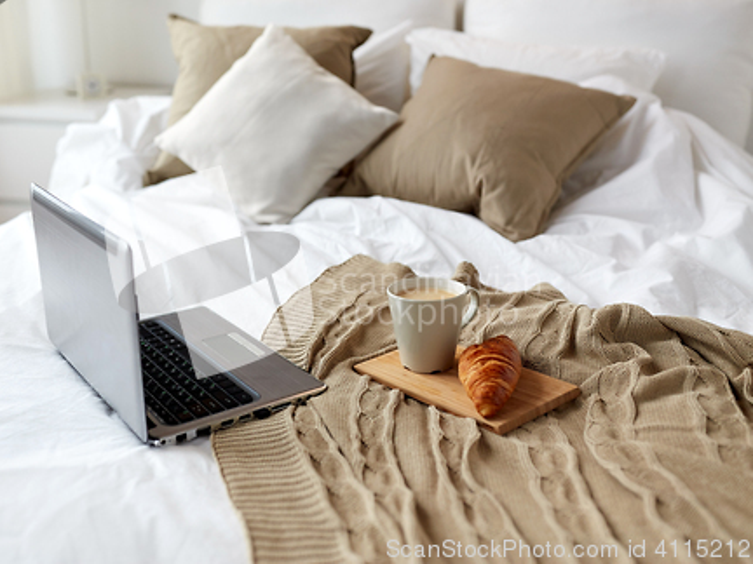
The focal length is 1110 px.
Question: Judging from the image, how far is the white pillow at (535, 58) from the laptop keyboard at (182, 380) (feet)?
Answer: 4.1ft

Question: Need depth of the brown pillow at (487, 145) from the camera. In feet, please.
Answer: 6.2ft

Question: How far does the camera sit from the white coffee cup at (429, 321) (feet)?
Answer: 3.9ft

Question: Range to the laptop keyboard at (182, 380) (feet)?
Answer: 4.0ft

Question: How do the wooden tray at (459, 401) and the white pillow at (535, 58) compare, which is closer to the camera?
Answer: the wooden tray

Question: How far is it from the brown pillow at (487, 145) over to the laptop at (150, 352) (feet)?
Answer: 2.7ft

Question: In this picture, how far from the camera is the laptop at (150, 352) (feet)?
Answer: 4.2ft

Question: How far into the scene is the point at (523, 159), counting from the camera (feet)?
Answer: 6.1ft

